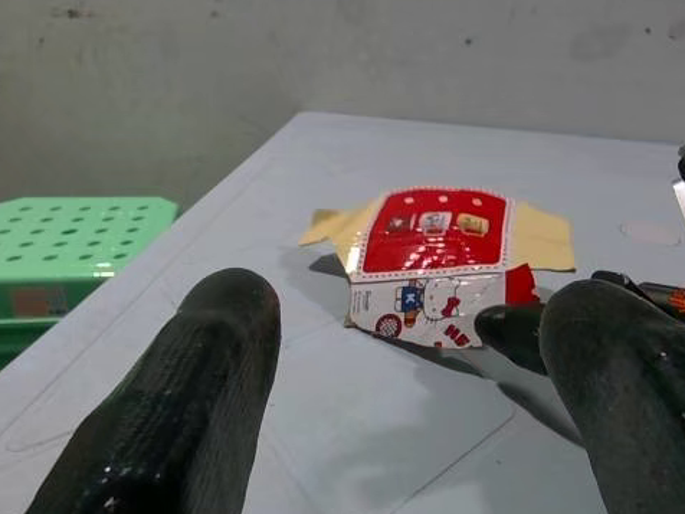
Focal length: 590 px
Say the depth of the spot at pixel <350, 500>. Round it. 21 cm
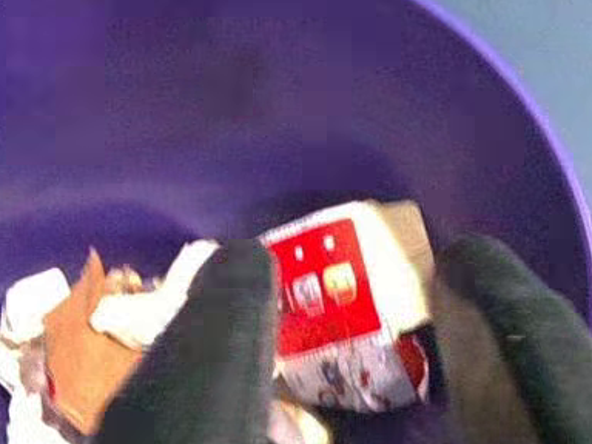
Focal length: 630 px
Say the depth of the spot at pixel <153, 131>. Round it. 36 cm
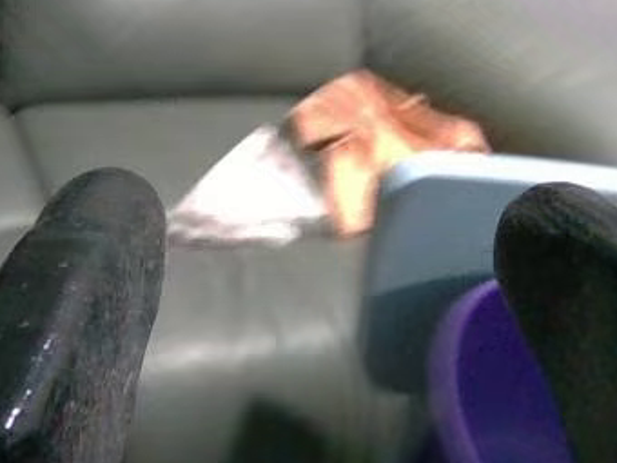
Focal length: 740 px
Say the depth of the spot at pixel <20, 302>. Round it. 7 cm
